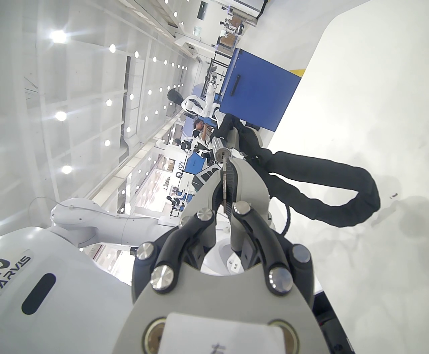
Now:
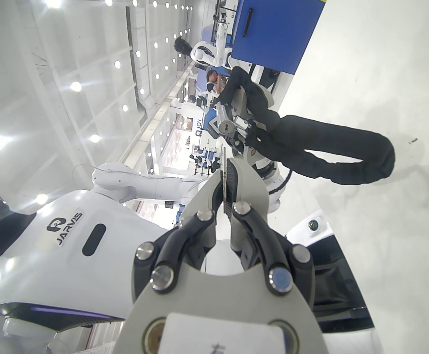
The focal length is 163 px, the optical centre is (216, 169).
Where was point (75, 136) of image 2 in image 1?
[45, 165]
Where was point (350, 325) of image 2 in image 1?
out of view
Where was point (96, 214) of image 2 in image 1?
[46, 260]
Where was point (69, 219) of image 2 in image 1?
[14, 262]
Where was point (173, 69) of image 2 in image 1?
[162, 114]
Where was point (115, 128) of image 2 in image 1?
[92, 161]
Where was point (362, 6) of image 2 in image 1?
[335, 79]
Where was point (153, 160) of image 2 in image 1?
[126, 199]
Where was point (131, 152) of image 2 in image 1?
[104, 188]
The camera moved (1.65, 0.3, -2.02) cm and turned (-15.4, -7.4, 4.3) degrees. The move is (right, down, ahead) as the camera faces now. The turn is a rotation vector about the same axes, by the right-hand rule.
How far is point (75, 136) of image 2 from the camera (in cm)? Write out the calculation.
Match in image 1: (45, 165)
Lens distortion: too large to triangulate
Depth ≈ 326.3 cm
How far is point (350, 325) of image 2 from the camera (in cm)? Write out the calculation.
Match in image 1: out of view, so can't triangulate
Depth ≈ 49.9 cm
